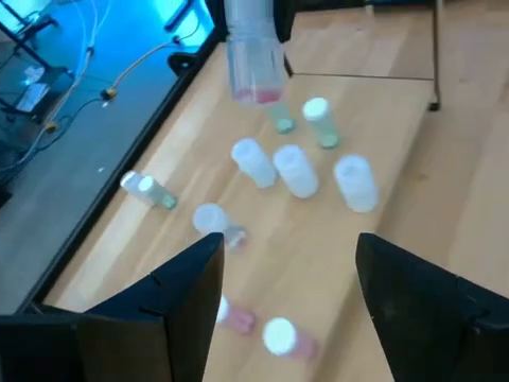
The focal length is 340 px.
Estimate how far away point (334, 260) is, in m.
0.339
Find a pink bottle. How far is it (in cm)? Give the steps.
Position in the image: (290, 343)
Edge pixels: (279, 355), (298, 328)
Apparent size = √((298 - 279)² + (355 - 328)²) = 33 px
Physical size ≈ 2.4 cm
Distance = focal length × physical size / apparent size = 340 × 2.4 / 33 = 24.7 cm
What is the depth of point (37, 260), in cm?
207.8
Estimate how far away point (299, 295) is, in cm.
33.6
